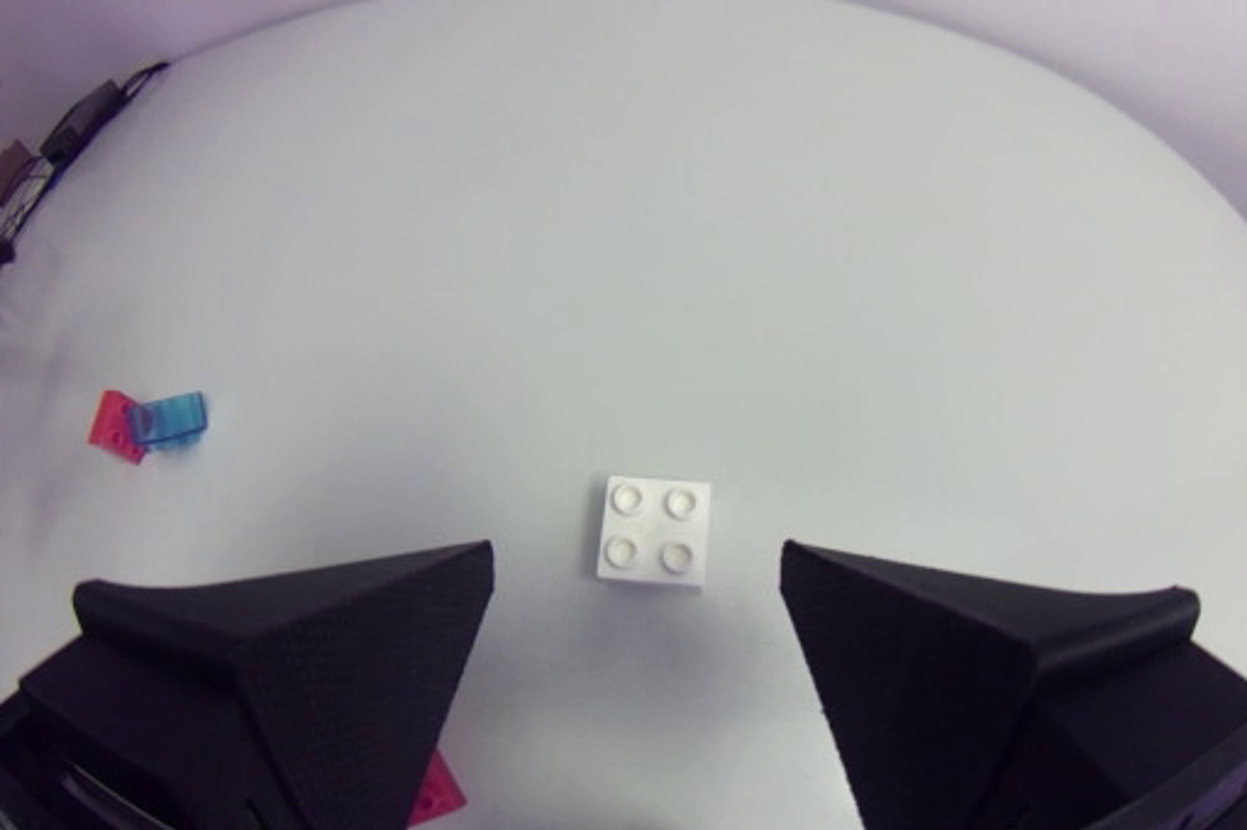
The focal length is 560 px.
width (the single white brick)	32 millimetres.
